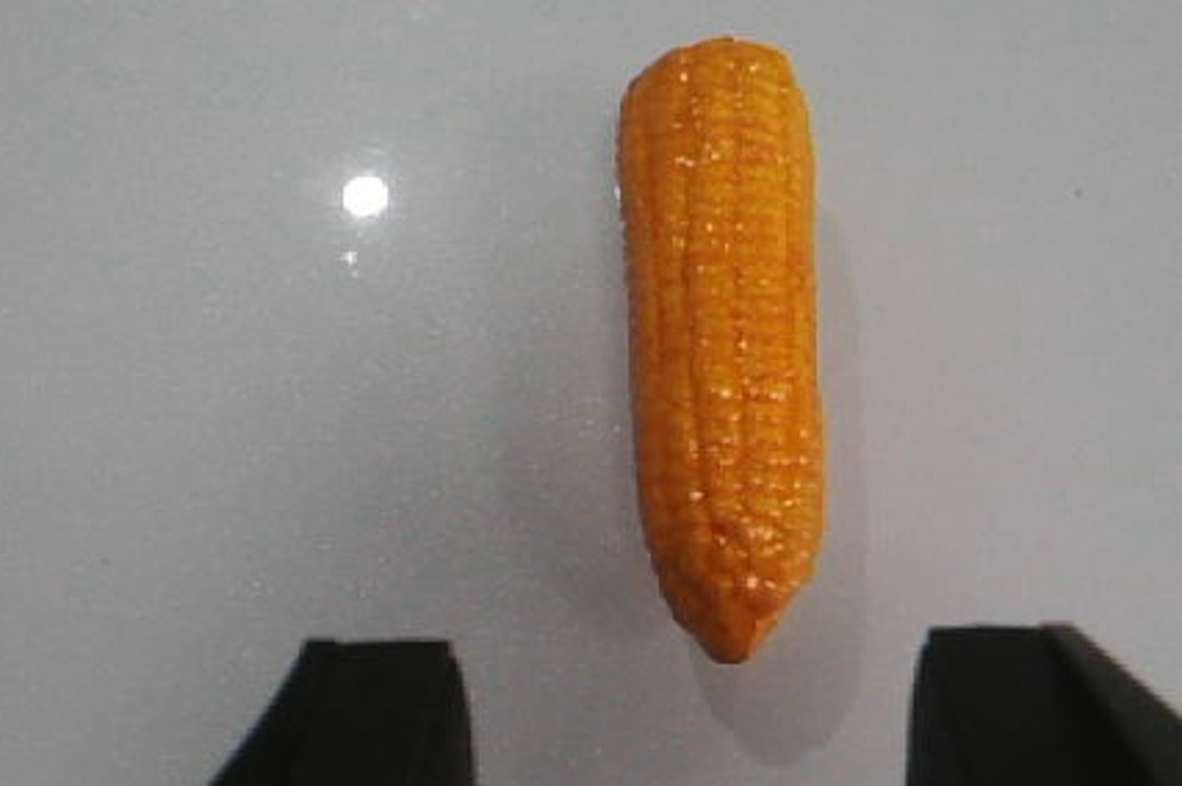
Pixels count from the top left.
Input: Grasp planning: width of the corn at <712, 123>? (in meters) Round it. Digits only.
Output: 0.04
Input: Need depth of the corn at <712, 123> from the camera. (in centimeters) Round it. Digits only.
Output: 29
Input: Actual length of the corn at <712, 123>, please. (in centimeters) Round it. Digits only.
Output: 13
